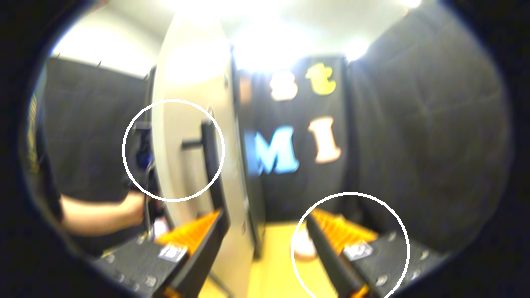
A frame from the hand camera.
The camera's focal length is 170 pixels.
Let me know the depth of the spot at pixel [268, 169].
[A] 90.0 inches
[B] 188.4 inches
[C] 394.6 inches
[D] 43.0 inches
D
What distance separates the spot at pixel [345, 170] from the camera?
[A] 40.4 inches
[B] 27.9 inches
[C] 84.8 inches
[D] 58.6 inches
A
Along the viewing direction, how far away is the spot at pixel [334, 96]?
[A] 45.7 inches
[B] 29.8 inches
A
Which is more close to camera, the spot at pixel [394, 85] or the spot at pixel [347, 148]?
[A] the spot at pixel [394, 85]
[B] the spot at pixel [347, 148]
A
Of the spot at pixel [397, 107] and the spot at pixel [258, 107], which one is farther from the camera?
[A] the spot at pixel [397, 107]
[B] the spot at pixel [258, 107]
B
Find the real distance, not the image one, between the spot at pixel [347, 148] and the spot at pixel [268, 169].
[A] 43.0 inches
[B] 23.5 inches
B
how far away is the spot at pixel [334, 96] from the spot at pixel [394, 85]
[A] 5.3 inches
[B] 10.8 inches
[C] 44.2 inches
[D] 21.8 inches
D
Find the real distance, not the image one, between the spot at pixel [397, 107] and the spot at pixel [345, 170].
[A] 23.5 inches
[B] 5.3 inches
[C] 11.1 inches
A
